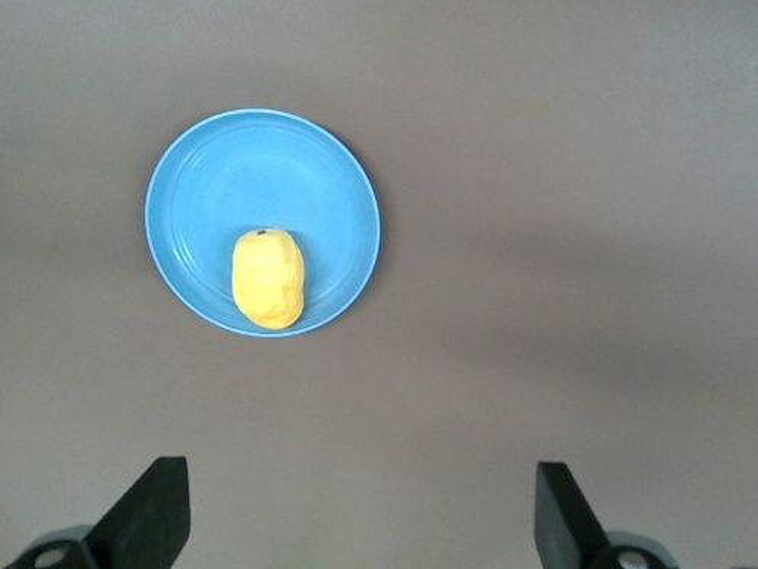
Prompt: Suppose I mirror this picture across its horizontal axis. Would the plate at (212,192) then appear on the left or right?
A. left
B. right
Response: A

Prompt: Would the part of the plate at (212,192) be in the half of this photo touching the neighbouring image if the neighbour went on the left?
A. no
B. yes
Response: B

